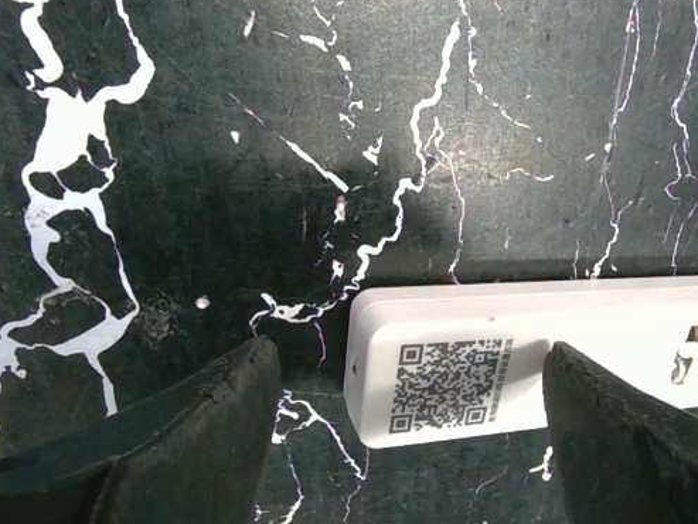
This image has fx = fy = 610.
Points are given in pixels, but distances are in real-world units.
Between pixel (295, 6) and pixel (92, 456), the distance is 8.8 cm.
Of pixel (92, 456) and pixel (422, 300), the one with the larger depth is pixel (422, 300).
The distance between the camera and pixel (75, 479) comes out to 6.9 cm.
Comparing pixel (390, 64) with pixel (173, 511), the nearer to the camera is pixel (173, 511).
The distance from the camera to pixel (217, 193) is 13.4 cm.
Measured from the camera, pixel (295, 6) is 12.2 cm away.
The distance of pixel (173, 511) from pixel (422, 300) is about 7.6 cm.
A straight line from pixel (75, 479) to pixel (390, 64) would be 9.7 cm long.
